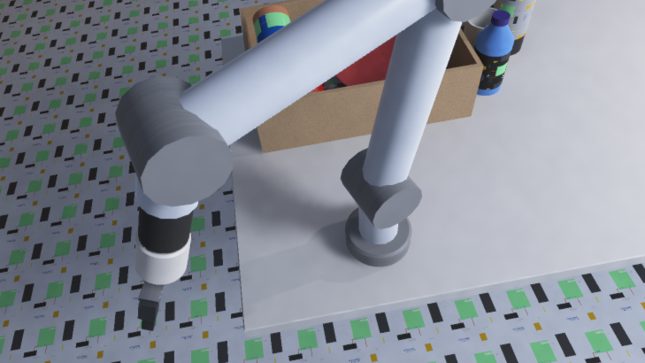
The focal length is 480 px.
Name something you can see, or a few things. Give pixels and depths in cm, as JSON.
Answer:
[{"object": "bottle", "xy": [494, 51], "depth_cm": 87.4}]

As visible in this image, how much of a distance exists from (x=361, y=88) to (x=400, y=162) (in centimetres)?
26.9

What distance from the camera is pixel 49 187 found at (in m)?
2.004

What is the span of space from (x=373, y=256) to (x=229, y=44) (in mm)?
653

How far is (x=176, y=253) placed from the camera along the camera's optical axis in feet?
1.608

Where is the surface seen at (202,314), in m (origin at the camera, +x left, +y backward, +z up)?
(0.405, -1.617, -0.449)

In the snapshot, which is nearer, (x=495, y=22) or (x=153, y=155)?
(x=153, y=155)

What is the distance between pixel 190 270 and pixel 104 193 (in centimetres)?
56.0

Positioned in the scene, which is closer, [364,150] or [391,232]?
[364,150]

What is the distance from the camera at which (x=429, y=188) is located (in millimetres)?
829

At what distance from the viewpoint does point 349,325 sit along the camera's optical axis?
61.64 inches

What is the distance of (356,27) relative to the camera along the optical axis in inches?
15.91

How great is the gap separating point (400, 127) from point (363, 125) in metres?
0.344

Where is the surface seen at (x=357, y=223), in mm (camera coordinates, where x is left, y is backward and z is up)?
(-54, -753, -65)

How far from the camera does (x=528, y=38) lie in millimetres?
1054

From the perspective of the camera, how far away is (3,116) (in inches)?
90.56

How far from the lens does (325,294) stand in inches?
28.41
